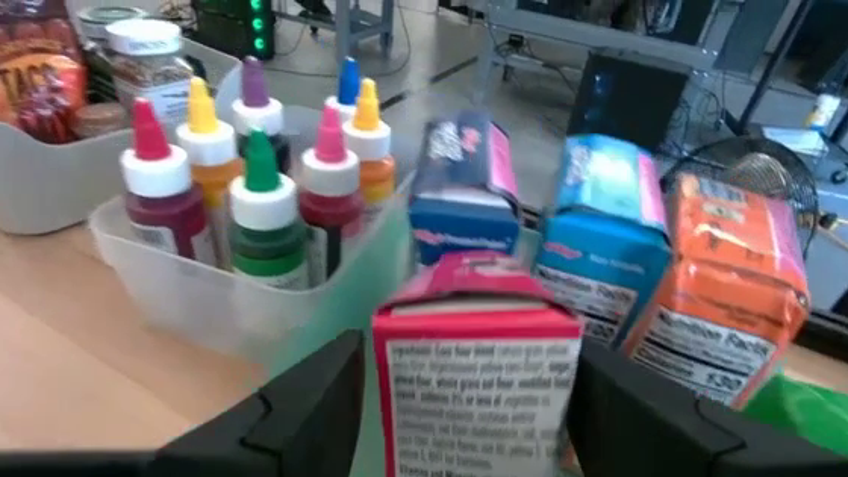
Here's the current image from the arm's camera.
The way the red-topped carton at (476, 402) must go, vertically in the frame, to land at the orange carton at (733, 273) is up.
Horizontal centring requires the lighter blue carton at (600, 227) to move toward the left.
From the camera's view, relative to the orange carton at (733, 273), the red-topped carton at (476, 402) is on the left.
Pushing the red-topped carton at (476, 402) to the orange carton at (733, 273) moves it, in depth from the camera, farther
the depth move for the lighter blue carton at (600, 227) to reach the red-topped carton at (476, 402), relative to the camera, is closer
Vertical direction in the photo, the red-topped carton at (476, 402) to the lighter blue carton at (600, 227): up.
